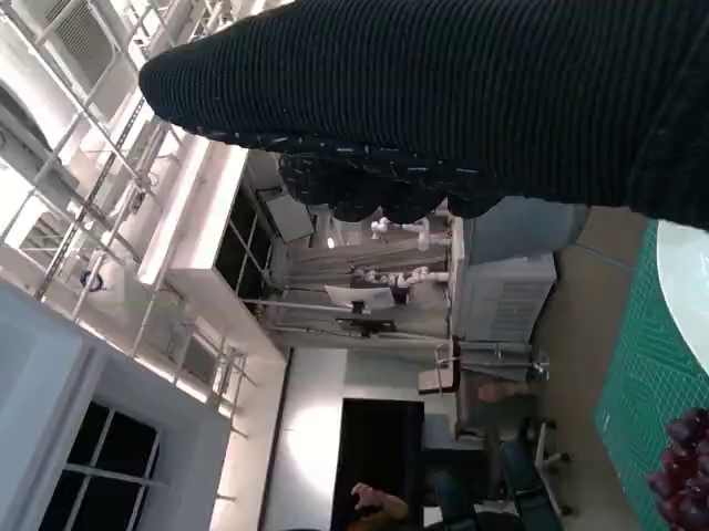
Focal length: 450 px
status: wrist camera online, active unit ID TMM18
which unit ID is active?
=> The active unit ID is TMM18.
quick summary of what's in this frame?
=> A sideways view of an indoor workspace with a ribbed dark glove up close, part of a plate and some fruit on a textured mat at one edge, and metal framework, robot arms and a person in the background.
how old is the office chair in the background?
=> can't tell from a photo
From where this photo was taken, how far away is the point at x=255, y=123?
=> About 76 millimeters.
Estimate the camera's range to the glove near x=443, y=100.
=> It's about 63 millimeters away.
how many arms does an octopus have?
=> eight arms
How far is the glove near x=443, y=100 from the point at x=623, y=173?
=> About 25 millimeters.
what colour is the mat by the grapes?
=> The mat is green.
